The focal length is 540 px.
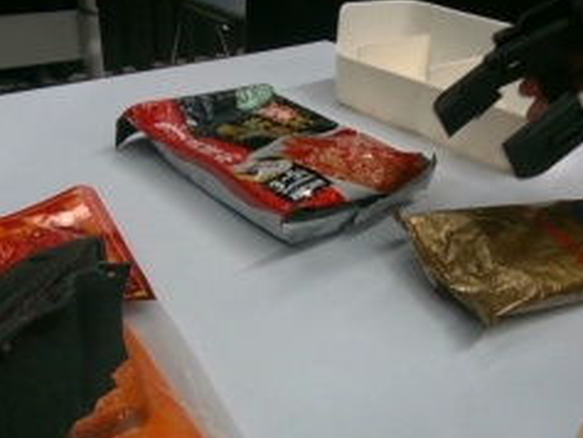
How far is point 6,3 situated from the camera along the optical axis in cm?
186.7

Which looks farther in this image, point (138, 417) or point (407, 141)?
point (407, 141)

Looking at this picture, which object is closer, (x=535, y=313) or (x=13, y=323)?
(x=13, y=323)

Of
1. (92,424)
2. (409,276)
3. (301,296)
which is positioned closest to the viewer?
(92,424)

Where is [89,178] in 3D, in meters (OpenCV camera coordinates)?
(-0.136, -0.027, 0.371)

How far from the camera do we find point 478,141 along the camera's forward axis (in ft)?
1.46

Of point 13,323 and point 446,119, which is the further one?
point 446,119

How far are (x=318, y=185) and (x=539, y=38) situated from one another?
0.15m

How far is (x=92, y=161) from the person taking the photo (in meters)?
0.39

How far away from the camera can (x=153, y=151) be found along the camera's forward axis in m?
0.41

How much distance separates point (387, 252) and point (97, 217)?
0.17 m

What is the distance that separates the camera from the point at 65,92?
1.650 ft

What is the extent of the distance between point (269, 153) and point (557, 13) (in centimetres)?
18.9

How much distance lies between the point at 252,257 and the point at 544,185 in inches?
10.44

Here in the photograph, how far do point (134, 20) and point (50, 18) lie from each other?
2.512ft

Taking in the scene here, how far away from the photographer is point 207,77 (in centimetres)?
58.3

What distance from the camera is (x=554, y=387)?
0.24 m

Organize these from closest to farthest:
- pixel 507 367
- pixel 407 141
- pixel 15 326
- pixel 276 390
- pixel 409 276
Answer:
pixel 15 326, pixel 276 390, pixel 507 367, pixel 409 276, pixel 407 141

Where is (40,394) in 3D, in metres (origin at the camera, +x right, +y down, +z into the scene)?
(-0.031, 0.022, 0.067)

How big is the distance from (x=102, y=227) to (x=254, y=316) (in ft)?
0.31

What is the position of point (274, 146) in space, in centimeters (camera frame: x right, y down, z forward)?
(-1.1, -4.9, 37.0)

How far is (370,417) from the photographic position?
218 millimetres

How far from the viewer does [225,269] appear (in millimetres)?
296
